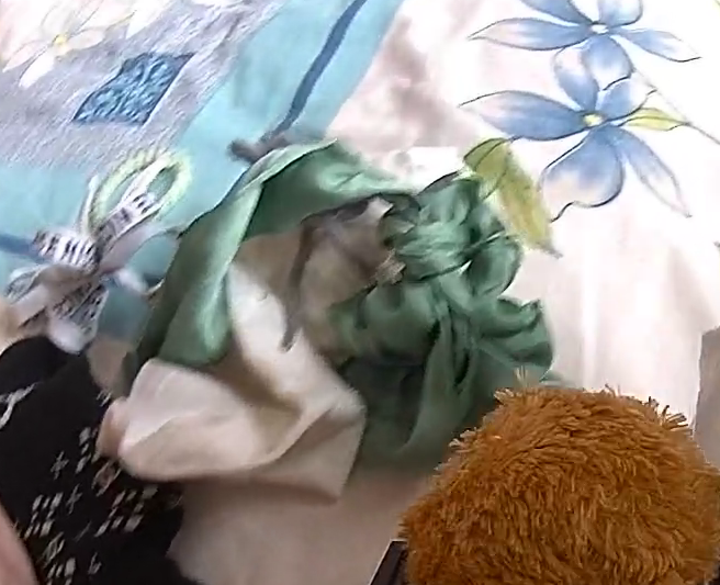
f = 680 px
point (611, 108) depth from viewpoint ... 32.9 centimeters
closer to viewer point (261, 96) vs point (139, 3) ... Point (261, 96)
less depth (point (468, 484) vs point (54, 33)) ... Point (468, 484)
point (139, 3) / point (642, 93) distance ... 39.9 centimeters
